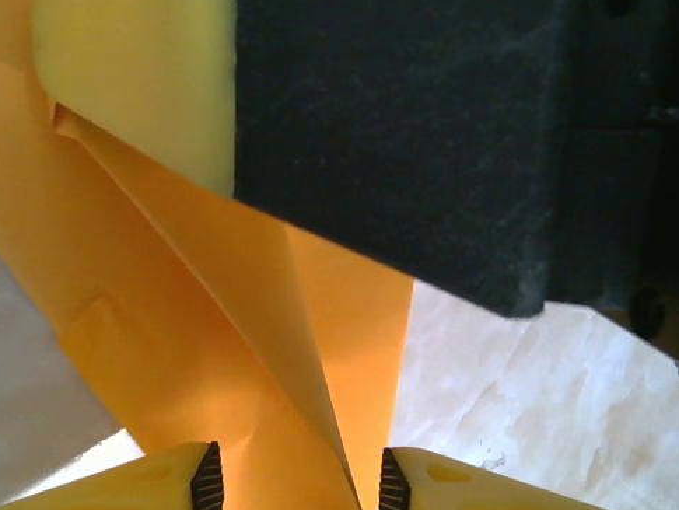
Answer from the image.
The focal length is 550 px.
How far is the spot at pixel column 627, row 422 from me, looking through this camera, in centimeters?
23.8 cm

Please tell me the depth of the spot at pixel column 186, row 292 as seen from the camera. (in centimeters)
10.0 cm

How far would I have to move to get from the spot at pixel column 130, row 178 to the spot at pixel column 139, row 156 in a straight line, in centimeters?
0.4 cm

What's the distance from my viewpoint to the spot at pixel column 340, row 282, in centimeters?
12.3 cm

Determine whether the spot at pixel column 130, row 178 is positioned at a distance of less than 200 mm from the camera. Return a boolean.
true

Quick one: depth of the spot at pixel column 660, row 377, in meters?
0.248 m

